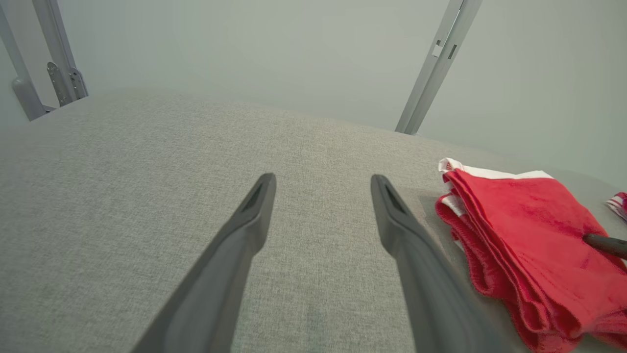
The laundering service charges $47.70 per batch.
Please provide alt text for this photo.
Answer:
Two dark gripper fingers extend over a grey textured surface, with folded red and white fabric lying to the right.
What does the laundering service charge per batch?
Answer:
$47.70
what depth is the spot at pixel (91, 219) at
Give it in centimetres.
Answer:
About 17.6 cm
Camera distance of the garment near (519, 230), in centimetres?
Answer:
About 21.2 cm
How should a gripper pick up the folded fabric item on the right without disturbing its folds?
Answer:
It should grip all the layers together gently and lift slowly so that the folds stay in place.
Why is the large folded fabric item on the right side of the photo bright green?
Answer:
The large folded fabric item on the right is red, not bright green.
For this image, is the camera closer to the spot at pixel (472, 29) or not, when compared with the spot at pixel (83, 172)? Write 1 for yes and 0 for no.
Answer:
0
Which one is farther, camera-wise: the spot at pixel (346, 238) or the spot at pixel (240, 151)?
Answer:
The spot at pixel (240, 151)
